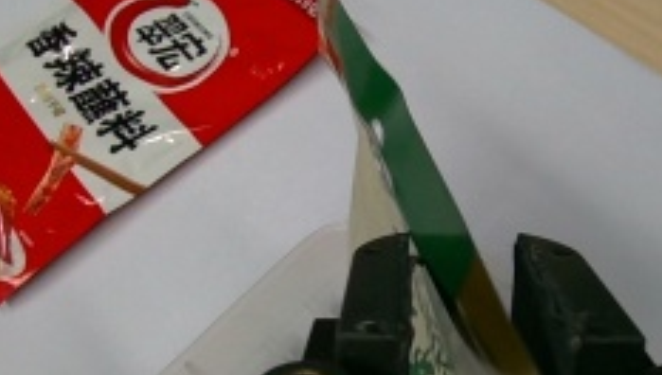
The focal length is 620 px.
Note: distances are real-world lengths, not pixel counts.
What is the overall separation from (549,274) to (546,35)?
0.277 meters

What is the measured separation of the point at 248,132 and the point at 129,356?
0.127 meters

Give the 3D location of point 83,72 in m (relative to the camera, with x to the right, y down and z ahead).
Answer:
(-0.137, -0.063, 0.369)

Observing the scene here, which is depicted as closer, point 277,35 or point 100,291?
point 100,291

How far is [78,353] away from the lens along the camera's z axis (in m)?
0.297

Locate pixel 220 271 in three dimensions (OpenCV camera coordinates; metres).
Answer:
(-0.052, 0.041, 0.302)

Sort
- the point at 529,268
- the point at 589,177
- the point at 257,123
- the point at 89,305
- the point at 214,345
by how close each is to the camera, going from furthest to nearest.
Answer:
the point at 257,123, the point at 89,305, the point at 589,177, the point at 214,345, the point at 529,268

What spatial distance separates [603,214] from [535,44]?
105mm

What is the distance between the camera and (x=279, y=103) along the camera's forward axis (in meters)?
0.343

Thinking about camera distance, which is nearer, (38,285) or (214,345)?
(214,345)

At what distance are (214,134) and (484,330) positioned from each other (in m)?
0.269

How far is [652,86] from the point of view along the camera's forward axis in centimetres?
30.4

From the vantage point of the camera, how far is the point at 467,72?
1.080 ft

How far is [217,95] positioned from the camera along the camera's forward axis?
0.347 m

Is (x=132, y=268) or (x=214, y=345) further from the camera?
(x=132, y=268)

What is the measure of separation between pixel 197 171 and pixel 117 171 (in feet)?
0.129

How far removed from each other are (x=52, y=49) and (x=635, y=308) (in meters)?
0.339

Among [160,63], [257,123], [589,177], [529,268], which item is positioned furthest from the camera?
[160,63]

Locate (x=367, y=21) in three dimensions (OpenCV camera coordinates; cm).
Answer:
(2.2, -9.4, 35.9)

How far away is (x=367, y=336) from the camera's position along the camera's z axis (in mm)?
73

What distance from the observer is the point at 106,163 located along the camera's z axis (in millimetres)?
332

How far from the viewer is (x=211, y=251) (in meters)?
0.309

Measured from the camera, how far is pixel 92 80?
36.5 centimetres
